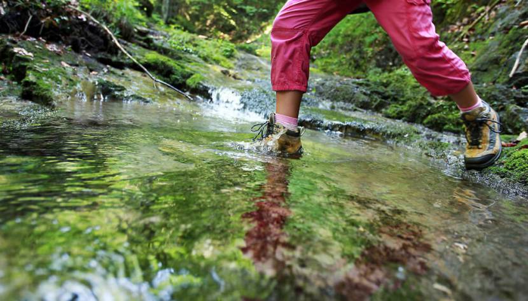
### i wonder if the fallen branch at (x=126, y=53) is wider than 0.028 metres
Nope.

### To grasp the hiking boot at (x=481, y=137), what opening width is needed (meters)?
Roughly 0.11 metres.

